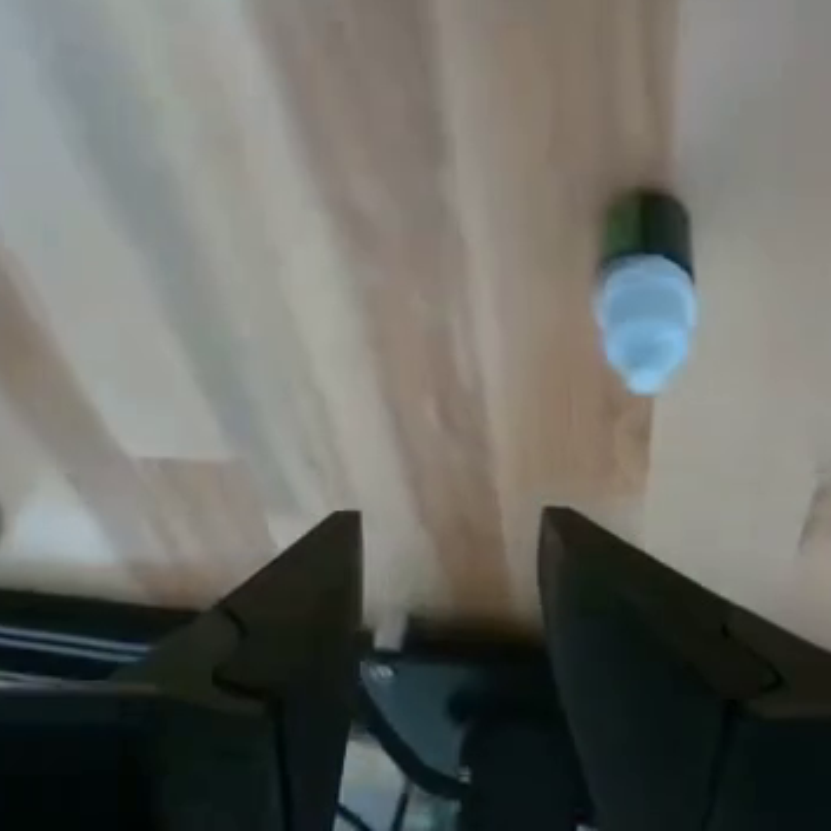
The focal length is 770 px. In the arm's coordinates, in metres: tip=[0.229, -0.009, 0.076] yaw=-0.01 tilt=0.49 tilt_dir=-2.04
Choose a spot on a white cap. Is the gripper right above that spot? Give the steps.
White cap: at (646, 297)
Going straight down, the gripper lands at: (526, 214)
Error right in the image ~ 0.026 m
Error up in the image ~ 0.001 m
Image right, in the arm's axes = (cos(yaw), sin(yaw)) = (cos(-0.01), sin(-0.01)) = (1.000, -0.010)
Image up, in the arm's axes = (-sin(yaw), cos(yaw)) = (0.010, 1.000)
Move = error right * image right + error up * image up = 0.026 * (1.000, -0.010) + 0.001 * (0.010, 1.000) = (0.026, 0.001) m
Target = tip + move = (0.229, -0.009) + (0.026, 0.001) = (0.255, -0.008) m
Distance to move = sqrt(0.026**2 + 0.001**2) = 0.026 m
Lined up (within 0.02 m)? 0.026 >= 0.02, so no
